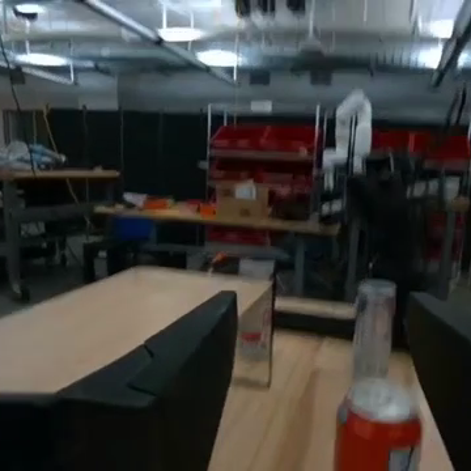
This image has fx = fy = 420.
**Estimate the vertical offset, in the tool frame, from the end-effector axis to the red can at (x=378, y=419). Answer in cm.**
17.1cm down

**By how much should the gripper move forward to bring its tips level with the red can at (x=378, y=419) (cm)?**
14.6cm

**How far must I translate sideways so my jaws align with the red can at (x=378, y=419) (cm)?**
5.6cm to the right

